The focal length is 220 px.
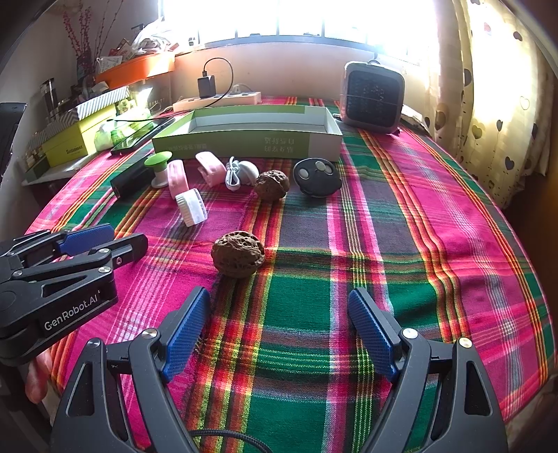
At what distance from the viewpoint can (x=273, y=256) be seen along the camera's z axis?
0.14 metres

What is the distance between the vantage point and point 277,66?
0.53 m

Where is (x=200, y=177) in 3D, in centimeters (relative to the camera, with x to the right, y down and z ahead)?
(-8.4, -6.1, 21.9)

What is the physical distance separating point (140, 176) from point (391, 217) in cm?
26.3

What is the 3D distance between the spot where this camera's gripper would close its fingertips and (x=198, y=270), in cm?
5.5

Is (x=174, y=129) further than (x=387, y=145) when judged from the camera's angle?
No

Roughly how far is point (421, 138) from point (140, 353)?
0.55 metres

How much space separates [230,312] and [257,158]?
18.8 cm

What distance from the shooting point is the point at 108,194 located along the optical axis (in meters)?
0.21

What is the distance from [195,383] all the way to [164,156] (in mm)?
211

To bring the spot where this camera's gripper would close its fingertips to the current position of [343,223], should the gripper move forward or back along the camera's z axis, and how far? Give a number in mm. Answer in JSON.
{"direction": "forward", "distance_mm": 38}

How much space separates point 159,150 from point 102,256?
202mm

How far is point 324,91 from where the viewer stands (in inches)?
22.09

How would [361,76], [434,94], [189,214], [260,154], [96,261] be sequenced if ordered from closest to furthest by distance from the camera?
[96,261], [189,214], [260,154], [361,76], [434,94]

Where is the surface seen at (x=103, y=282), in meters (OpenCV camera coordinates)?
(-0.081, 0.023, 0.073)

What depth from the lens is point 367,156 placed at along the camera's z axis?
0.844 feet

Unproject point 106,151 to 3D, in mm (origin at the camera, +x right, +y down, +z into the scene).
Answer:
(-374, -181, 332)

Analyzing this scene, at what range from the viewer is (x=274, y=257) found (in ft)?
0.46

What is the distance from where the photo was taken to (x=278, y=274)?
0.13m

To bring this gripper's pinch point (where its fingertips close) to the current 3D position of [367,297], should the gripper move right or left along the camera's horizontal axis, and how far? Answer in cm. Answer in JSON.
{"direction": "right", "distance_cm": 4.3}

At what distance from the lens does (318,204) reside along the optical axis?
0.18 metres

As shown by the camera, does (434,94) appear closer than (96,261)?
No

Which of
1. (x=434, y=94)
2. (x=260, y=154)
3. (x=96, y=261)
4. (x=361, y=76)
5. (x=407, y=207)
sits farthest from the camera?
(x=434, y=94)

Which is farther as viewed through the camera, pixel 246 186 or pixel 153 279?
pixel 246 186

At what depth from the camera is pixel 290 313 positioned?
11.5 cm

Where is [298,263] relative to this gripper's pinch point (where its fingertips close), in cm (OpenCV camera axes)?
(1.2, -1.7, 0.9)

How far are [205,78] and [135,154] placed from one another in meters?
0.34
